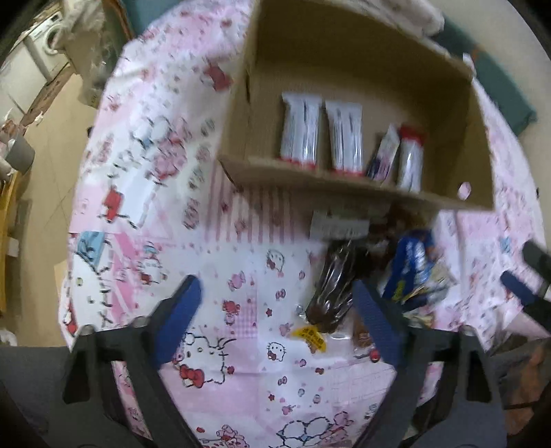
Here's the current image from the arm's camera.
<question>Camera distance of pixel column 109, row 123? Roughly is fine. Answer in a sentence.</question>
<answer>The distance from the camera to pixel column 109, row 123 is 212 millimetres.</answer>
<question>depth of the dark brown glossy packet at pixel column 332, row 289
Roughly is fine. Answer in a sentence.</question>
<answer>The z-distance from the camera to the dark brown glossy packet at pixel column 332, row 289 is 173 millimetres.</answer>
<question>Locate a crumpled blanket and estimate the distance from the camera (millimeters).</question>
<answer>No crumpled blanket in view, so I can't say.</answer>
